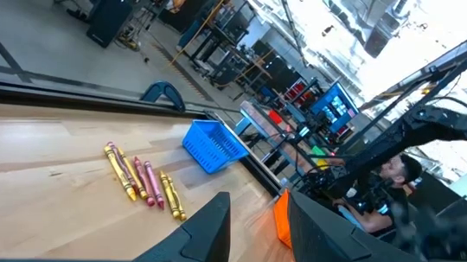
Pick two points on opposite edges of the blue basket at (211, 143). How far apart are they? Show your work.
Actual size ~ 10.7 cm
Edge pixels: (191, 125), (230, 164)
Size in the image = sqrt((230 - 191)**2 + (164 - 125)**2) = 55 px
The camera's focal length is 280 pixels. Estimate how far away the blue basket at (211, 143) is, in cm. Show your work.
Distance from the camera = focal length * actual size / size in the image = 280 * 10.7 / 55 = 54.5 cm
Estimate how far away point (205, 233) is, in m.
0.069
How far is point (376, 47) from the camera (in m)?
3.823
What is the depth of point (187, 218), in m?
0.409
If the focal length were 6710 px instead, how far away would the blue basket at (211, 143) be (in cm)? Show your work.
Distance from the camera = focal length * actual size / size in the image = 6710 * 10.7 / 55 = 1305.4 cm
